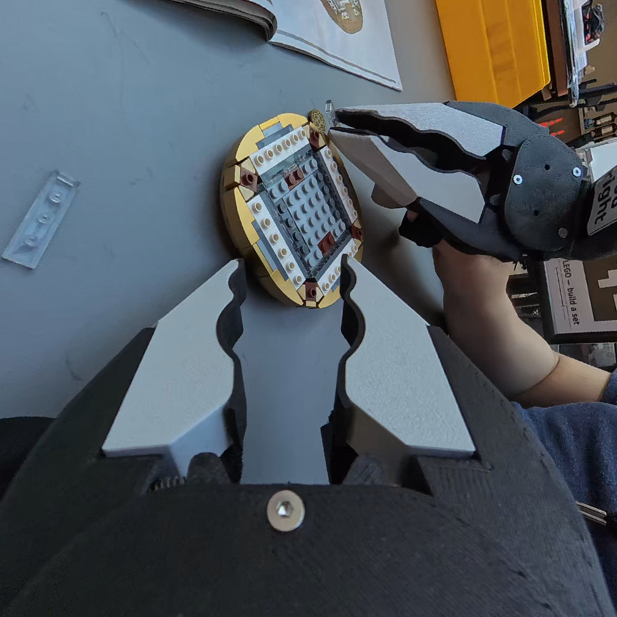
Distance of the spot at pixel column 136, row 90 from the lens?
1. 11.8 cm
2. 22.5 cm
1. 11.8 cm
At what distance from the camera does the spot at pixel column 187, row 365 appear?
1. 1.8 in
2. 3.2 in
2. 3.2 in
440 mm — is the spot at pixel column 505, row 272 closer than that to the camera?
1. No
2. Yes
2. Yes
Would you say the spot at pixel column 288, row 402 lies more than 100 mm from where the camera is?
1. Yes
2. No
1. Yes
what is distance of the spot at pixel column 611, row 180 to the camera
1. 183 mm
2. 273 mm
1. 183 mm
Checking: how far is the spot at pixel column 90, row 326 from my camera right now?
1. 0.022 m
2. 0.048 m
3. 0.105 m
3. 0.105 m
